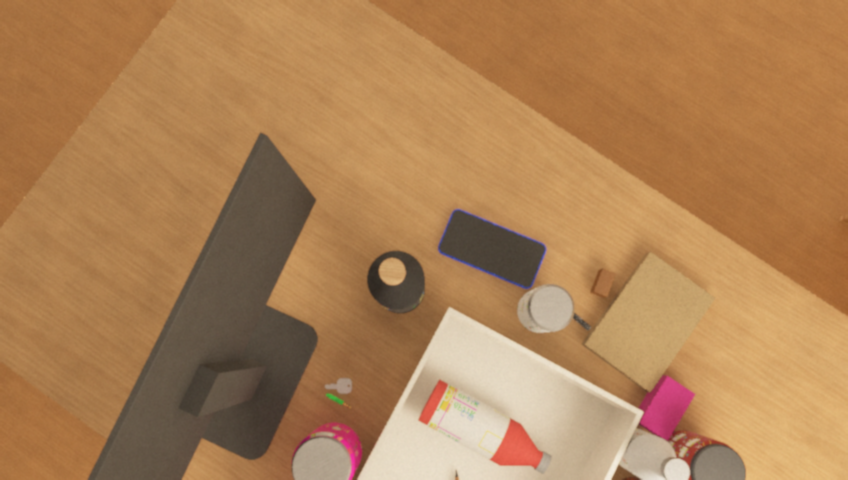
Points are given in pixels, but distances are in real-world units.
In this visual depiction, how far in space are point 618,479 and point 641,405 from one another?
116 millimetres

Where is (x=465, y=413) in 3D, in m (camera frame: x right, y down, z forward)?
(0.059, 0.248, 1.070)

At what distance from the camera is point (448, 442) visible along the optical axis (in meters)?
1.13

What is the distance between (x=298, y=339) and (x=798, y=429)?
771 mm

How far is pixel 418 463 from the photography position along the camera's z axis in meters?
1.13

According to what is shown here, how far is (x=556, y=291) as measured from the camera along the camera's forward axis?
3.416 feet

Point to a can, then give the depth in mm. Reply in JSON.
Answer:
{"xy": [546, 308], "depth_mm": 1038}

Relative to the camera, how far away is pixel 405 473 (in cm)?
112.4

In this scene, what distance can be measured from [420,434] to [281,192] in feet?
1.49

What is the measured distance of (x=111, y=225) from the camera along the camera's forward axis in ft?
3.86

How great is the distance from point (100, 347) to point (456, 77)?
2.295ft

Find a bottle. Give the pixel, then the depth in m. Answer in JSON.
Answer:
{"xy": [652, 458], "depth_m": 0.955}

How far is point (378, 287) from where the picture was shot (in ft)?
3.11

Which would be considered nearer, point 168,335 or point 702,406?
point 168,335

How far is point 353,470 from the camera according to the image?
3.297 feet

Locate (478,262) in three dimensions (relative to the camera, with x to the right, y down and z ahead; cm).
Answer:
(8.5, 3.5, 116.1)

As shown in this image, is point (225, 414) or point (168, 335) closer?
point (168, 335)

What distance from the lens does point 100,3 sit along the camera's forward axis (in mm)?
1868

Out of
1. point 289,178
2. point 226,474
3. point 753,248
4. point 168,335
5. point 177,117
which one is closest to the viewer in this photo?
point 168,335
